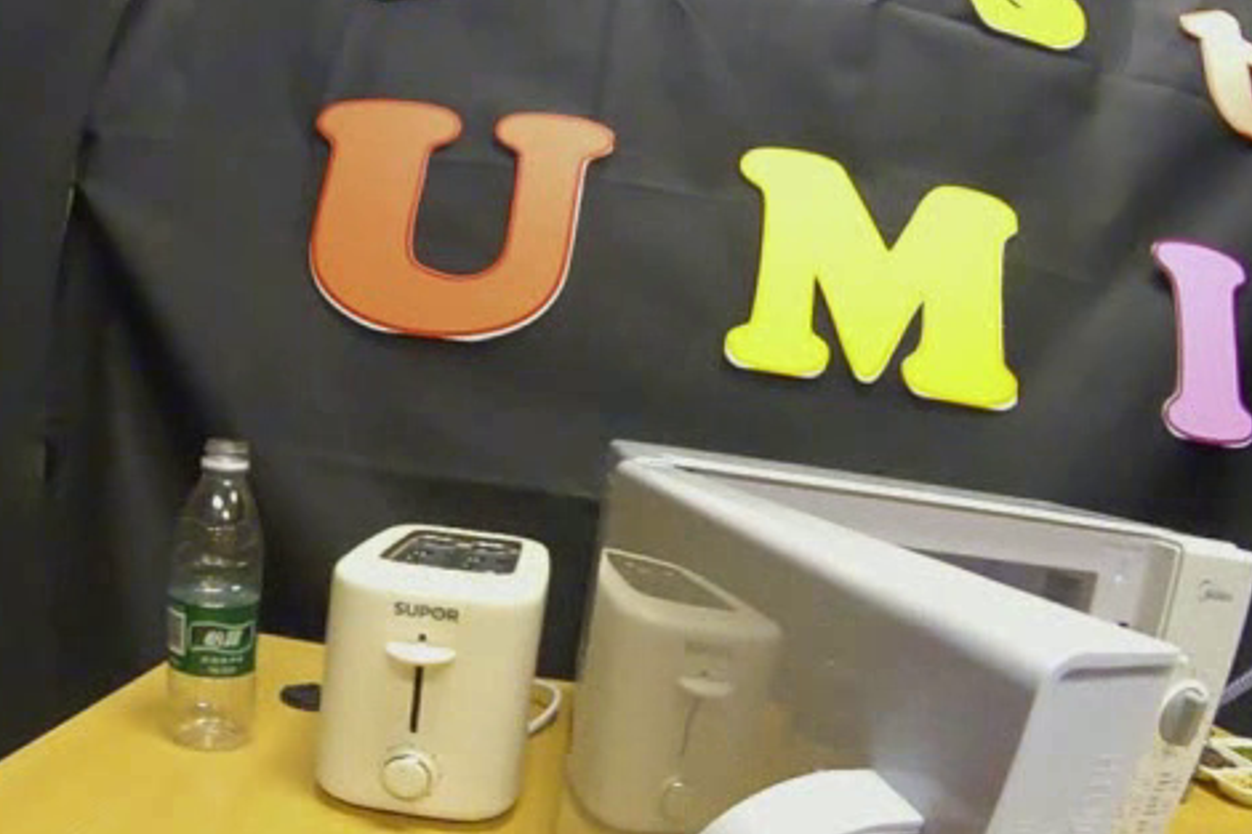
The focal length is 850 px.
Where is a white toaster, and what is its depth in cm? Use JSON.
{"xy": [432, 635], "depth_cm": 45.3}
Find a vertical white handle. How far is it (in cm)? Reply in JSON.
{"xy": [824, 830], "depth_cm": 13.3}
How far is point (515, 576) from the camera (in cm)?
49.1
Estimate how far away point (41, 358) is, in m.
0.75
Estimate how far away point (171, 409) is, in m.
0.82
